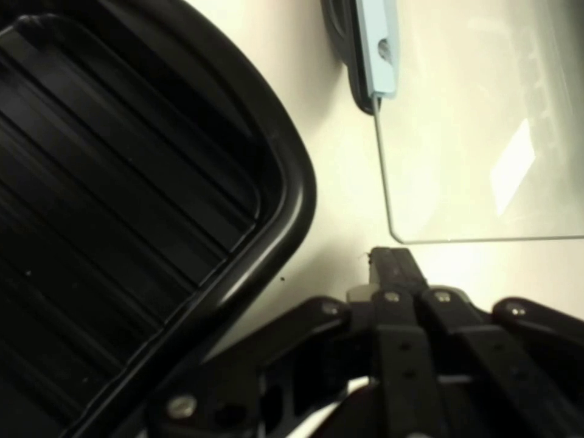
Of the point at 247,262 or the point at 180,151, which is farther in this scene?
the point at 180,151

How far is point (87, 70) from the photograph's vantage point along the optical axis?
0.578ft

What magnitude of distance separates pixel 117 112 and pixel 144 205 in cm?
3.8

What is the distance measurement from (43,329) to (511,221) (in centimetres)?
19.9

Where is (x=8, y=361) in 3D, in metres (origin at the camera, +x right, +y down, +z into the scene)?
(-0.090, 0.046, 0.146)

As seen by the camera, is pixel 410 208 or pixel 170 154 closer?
pixel 170 154

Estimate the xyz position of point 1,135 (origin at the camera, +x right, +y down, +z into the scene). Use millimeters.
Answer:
(-103, -30, 163)

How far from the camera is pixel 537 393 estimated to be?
0.263 ft

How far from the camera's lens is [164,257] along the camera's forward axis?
16.5cm

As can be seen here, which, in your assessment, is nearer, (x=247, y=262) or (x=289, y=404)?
(x=289, y=404)

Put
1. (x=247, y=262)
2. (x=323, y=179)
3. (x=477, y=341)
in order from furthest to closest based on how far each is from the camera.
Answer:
(x=323, y=179)
(x=247, y=262)
(x=477, y=341)

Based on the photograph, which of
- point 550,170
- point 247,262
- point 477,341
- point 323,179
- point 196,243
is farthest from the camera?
point 550,170

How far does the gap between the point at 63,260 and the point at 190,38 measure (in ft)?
0.297

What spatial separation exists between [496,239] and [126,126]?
16.8 cm

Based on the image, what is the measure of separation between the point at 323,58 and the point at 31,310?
15.6cm

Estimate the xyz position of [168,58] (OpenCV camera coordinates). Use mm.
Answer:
(-46, -60, 168)

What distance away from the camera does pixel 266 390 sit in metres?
0.097

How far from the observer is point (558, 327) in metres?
0.109

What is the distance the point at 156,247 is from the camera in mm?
166

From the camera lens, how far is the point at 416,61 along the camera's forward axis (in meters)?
0.220

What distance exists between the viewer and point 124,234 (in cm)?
16.4

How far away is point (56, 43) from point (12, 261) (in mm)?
85

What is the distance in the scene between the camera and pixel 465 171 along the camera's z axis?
21.0cm
